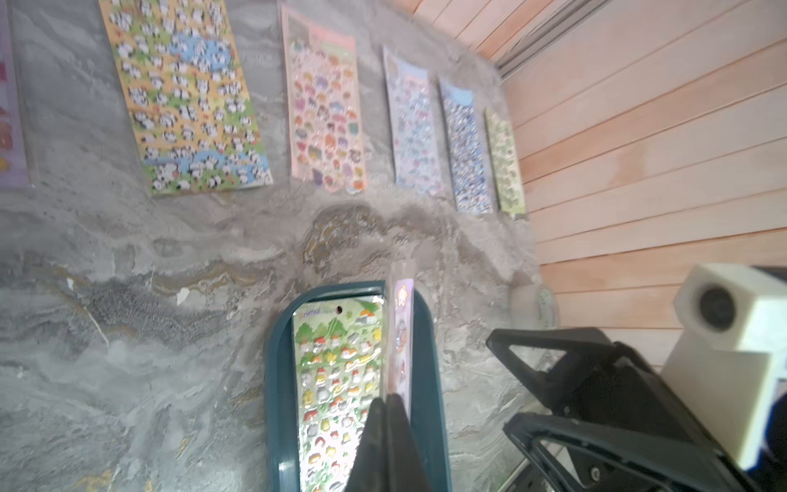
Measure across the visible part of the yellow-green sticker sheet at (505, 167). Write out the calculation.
Real span: about 19.8 cm
Edges: (496, 113), (514, 214)
Apparent span = sqrt((514 - 496)^2 + (214 - 113)^2) = 103 px
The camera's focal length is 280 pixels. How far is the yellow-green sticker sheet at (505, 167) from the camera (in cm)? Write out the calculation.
Depth = focal length * real span / apparent span = 280 * 19.8 / 103 = 53.8 cm
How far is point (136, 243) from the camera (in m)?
0.21
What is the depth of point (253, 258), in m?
0.25
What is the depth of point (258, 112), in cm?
27.5
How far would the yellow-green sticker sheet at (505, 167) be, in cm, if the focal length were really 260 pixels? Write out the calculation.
Depth = focal length * real span / apparent span = 260 * 19.8 / 103 = 50.0 cm
